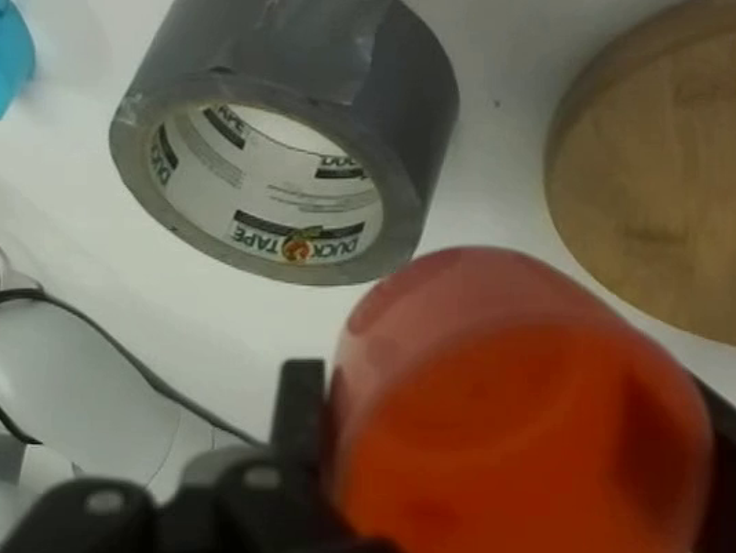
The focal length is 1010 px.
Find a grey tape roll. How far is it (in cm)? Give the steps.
Location: (288, 106)
Edge pixels: (144, 60), (437, 178)
Size in the image = sqrt((437 - 144)**2 + (178 - 60)**2) = 316 px
Actual size ~ 9.1 cm
Depth = focal length * actual size / size in the image = 1010 * 9.1 / 316 = 29.1 cm
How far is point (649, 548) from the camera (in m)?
0.158
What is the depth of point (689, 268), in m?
0.323
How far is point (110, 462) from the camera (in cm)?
54.8
